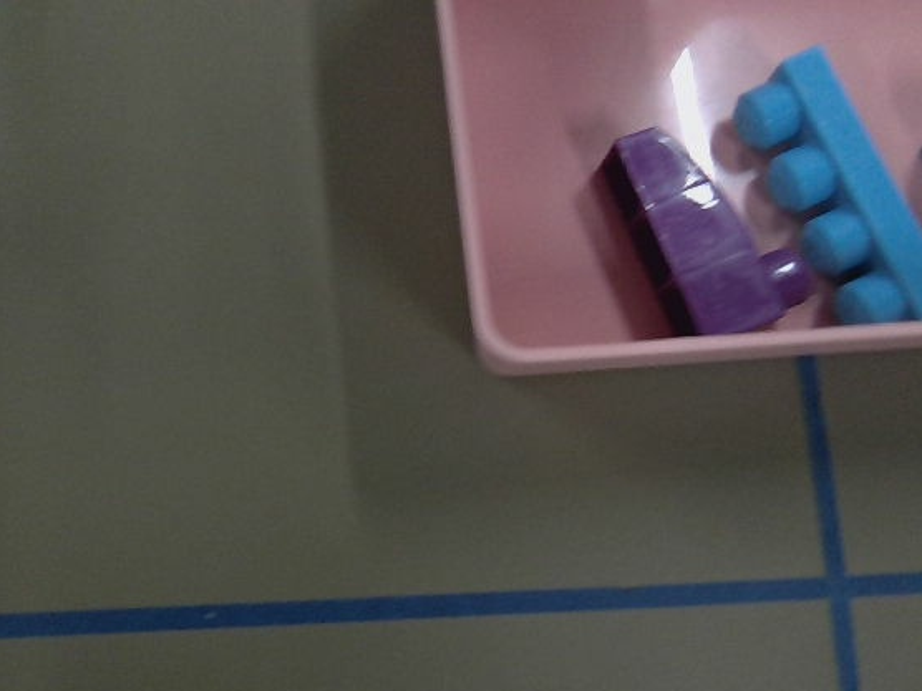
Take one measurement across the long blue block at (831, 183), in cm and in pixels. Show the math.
Physical size ≈ 12.5 cm
Edges: (772, 74), (905, 319)
Size in the image = √((905 - 772)² + (319 - 74)²) = 279 px
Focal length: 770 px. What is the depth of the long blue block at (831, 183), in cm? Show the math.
Depth = focal length · physical size / size in the image = 770 · 12.5 / 279 = 34.5 cm
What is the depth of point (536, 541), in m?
0.34
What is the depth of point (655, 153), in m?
0.33
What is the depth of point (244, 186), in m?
0.35
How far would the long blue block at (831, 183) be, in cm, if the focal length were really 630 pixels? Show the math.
Depth = focal length · physical size / size in the image = 630 · 12.5 / 279 = 28.2 cm
